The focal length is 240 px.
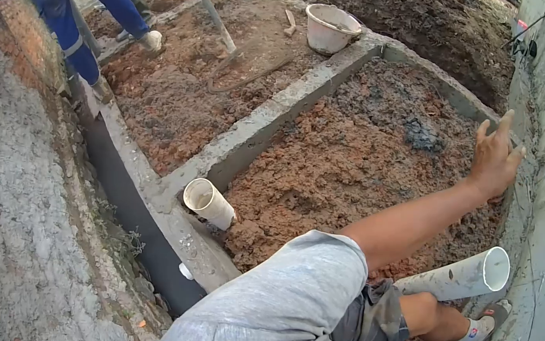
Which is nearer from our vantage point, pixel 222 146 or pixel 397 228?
pixel 397 228

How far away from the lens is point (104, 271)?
32.30 inches

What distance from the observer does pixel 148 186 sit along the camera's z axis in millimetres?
789

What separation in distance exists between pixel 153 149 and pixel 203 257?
17.83 inches

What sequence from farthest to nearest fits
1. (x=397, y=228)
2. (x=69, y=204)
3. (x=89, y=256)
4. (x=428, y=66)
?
(x=428, y=66) → (x=69, y=204) → (x=89, y=256) → (x=397, y=228)

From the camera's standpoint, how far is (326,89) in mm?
1012

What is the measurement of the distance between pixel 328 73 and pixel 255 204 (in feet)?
2.105

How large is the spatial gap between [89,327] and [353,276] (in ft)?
2.629

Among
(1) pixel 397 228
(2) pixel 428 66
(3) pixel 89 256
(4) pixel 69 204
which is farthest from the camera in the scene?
(2) pixel 428 66

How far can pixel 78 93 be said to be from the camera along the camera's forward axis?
1.993 metres

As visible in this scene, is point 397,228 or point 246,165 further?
point 246,165

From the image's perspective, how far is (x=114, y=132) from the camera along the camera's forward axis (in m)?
0.921

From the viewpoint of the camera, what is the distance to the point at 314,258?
25.1cm

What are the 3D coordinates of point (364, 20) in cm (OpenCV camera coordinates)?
(101.6, -155.3, 208.6)

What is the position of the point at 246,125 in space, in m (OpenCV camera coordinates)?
(-0.096, -0.168, 0.892)

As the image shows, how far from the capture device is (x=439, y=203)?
0.268 meters

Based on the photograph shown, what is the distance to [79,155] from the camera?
1.261 metres

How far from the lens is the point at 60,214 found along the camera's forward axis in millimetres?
763

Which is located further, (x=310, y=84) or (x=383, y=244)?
(x=310, y=84)

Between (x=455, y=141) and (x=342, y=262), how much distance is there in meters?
1.001

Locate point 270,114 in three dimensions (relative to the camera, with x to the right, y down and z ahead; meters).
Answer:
(-0.007, -0.212, 0.915)

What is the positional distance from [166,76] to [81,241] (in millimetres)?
892

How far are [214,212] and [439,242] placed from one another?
84.2 cm
